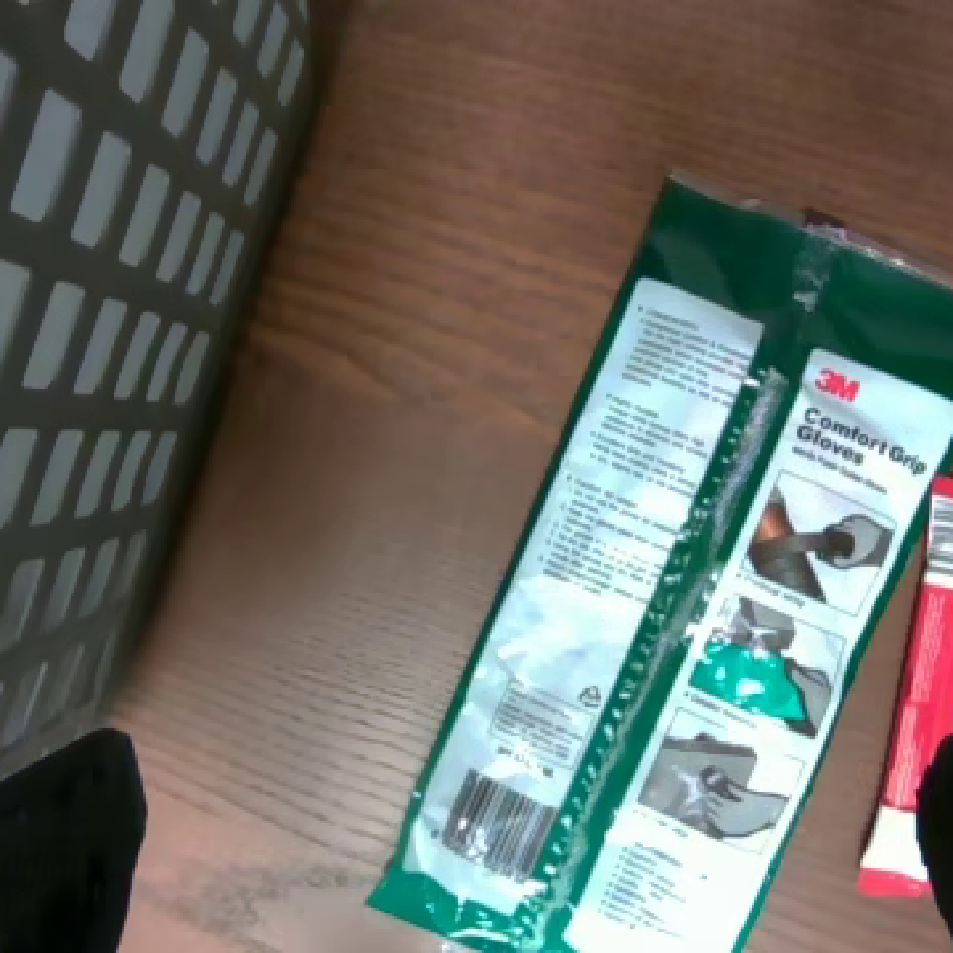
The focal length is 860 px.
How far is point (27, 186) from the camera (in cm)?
17.5
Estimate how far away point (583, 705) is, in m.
0.321
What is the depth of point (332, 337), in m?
0.343
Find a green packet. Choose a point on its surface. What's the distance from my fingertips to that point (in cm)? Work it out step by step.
Where the fingertips would meet: at (513, 781), depth ≈ 9.5 cm
Green packet: at (795, 356), depth ≈ 31.6 cm
Ahead = object depth - fingertip depth = 31.6 - 9.5 = 22.1 cm
Right of the fingertips ≈ 10.1 cm
Down from the fingertips ≈ -7.9 cm
Straight-line distance = sqrt(ahead^2 + right^2 + down^2) = sqrt(22.1^2 + 10.1^2 + (-7.9)^2) = 25.6 cm
